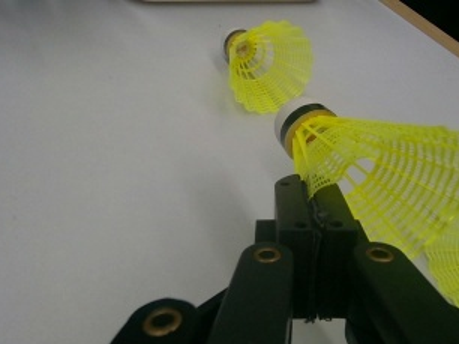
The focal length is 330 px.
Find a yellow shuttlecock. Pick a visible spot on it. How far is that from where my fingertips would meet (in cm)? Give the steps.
Where the fingertips would meet: at (301, 199), depth ≈ 11.2 cm
Yellow shuttlecock: at (267, 50), depth ≈ 25.0 cm
Forward = object depth - fingertip depth = 25.0 - 11.2 = 13.8 cm
Right of the fingertips ≈ -1.5 cm
Down from the fingertips ≈ -10.6 cm
Total distance = √(forward² + right² + down²) = √(13.8² + (-1.5)² + (-10.6)²) = 17.5 cm
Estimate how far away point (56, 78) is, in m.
0.22
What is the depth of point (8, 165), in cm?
17.1
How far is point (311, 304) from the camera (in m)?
0.08
